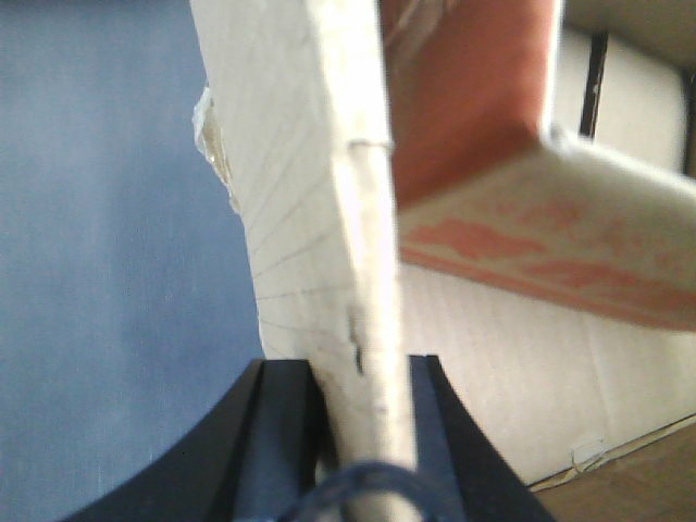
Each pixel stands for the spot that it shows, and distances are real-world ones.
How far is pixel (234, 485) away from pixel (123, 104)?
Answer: 60.7 cm
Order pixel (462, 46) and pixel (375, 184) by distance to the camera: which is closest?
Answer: pixel (375, 184)
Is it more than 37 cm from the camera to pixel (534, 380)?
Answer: no
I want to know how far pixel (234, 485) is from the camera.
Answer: 7.2 cm
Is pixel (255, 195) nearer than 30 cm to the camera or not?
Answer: yes
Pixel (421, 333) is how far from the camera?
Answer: 25.7 cm
